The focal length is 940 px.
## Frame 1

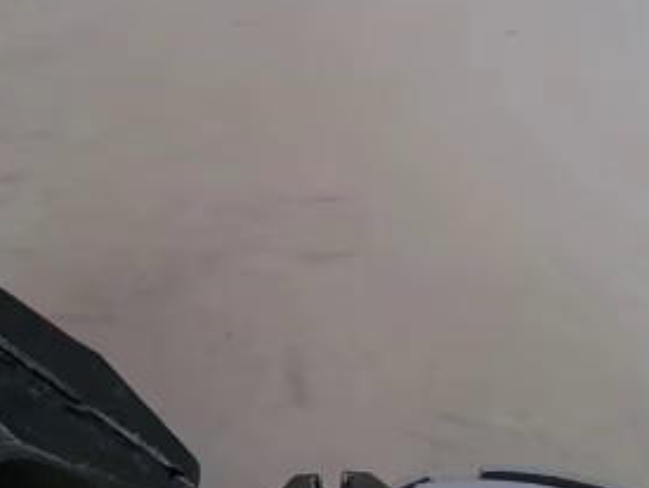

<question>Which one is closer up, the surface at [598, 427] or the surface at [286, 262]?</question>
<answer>That would be the surface at [598, 427].</answer>
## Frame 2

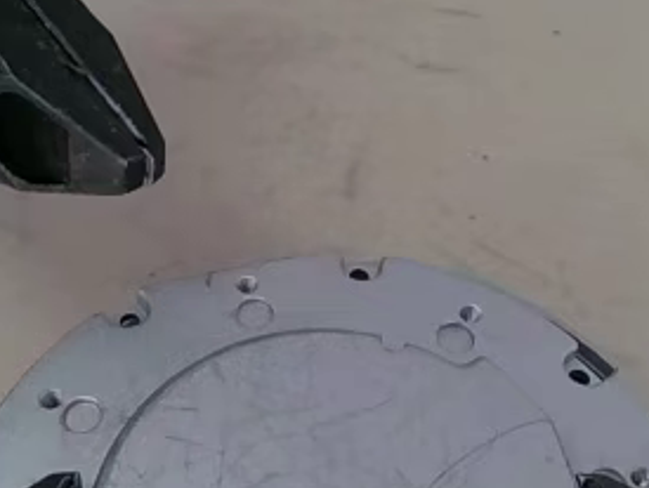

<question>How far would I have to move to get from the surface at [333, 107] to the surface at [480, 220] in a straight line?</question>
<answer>It comes to 45 millimeters.</answer>
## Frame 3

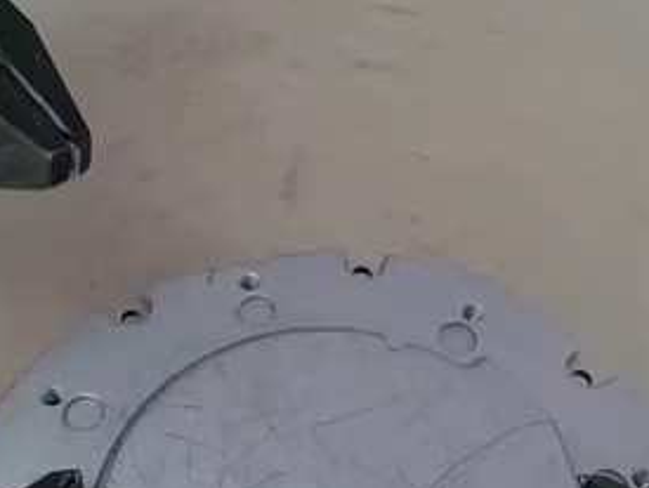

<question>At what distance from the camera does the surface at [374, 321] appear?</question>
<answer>115 millimeters from the camera.</answer>
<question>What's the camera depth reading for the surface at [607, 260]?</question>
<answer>Somewhere near 186 millimeters.</answer>
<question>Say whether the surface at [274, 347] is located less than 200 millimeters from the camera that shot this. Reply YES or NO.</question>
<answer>YES</answer>
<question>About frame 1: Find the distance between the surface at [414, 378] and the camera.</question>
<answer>189 millimeters or so.</answer>
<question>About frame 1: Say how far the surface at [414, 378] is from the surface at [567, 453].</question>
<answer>Close to 33 millimeters.</answer>
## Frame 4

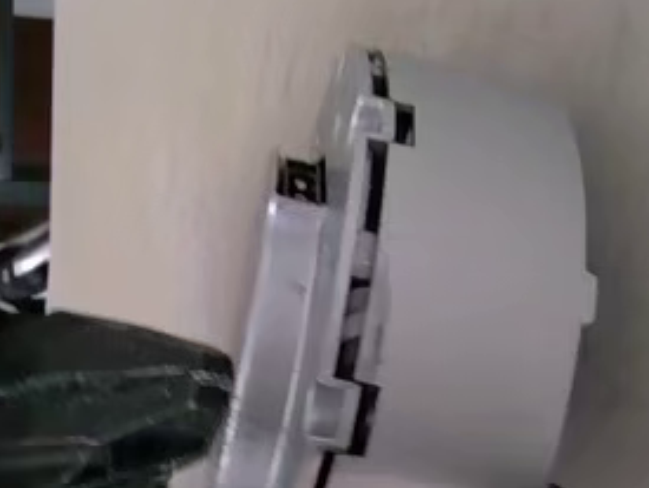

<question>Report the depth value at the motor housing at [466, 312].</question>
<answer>Depth: 95 millimeters.</answer>
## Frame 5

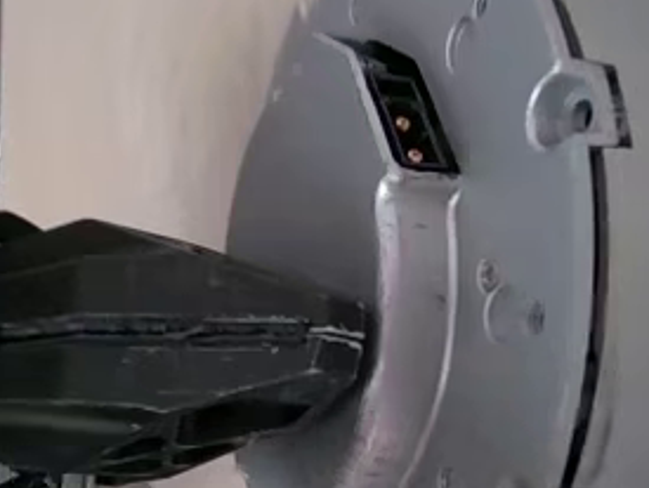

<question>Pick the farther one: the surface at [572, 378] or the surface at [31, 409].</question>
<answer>It would be the surface at [31, 409].</answer>
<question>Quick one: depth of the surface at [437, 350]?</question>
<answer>Estimated at 88 millimeters.</answer>
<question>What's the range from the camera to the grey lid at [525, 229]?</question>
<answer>Roughly 79 millimeters.</answer>
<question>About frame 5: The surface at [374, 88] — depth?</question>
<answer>Roughly 98 millimeters.</answer>
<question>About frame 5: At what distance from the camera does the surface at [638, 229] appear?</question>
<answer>It's roughly 74 millimeters from the lens.</answer>
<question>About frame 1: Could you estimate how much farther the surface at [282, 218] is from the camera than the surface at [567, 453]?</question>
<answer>My estimate is 53 millimeters.</answer>
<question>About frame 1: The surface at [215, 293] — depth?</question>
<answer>Maybe 207 millimeters.</answer>
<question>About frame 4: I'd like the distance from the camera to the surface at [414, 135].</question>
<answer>The depth is 103 millimeters.</answer>
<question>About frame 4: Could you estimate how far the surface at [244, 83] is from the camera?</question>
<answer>I'd estimate 285 millimeters.</answer>
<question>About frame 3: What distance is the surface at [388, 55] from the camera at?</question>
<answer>It's about 223 millimeters away.</answer>
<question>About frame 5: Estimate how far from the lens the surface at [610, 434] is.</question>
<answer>It's roughly 73 millimeters from the lens.</answer>
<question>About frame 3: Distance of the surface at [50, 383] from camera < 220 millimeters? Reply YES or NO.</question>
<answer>YES</answer>
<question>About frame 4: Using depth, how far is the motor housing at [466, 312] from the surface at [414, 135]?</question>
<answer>~21 millimeters</answer>
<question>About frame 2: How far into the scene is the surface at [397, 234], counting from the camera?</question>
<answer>190 millimeters.</answer>
